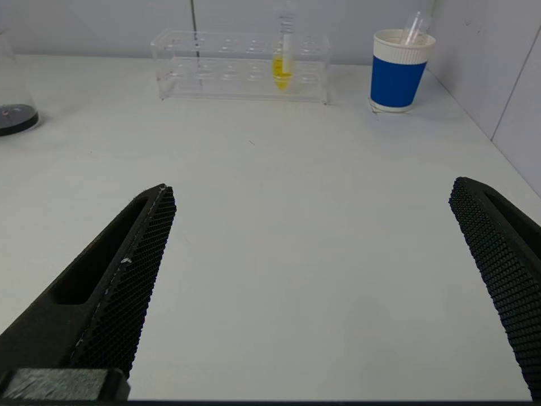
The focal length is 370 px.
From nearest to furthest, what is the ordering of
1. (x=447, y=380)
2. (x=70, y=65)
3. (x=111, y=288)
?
1. (x=111, y=288)
2. (x=447, y=380)
3. (x=70, y=65)

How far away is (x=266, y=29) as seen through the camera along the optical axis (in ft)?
2.10

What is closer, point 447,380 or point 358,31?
point 447,380

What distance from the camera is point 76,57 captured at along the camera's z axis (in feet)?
2.18

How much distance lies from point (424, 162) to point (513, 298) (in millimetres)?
339

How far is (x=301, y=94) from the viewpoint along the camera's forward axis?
527mm

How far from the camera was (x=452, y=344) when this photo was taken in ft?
0.76

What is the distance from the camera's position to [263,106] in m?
0.51

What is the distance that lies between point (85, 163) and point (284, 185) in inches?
8.30

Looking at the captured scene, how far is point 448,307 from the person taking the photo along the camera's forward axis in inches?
9.96

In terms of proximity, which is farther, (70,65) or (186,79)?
(70,65)

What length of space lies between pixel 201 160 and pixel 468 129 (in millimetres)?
341

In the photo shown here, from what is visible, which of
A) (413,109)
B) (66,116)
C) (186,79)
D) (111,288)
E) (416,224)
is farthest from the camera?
(186,79)

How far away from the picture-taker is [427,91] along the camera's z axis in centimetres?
56.3

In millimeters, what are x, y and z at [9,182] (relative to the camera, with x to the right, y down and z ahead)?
(-254, -19, 365)

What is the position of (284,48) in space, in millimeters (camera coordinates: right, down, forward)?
(20, -206, 493)

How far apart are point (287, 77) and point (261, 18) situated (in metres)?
0.19

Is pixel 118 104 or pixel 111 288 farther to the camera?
pixel 118 104

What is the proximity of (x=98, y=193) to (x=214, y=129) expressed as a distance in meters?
0.16

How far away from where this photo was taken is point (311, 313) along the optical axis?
249 millimetres

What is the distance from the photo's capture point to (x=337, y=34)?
0.64 m

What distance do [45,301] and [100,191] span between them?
300 mm

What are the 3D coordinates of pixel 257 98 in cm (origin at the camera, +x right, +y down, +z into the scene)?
(-1.8, -14.8, 52.6)
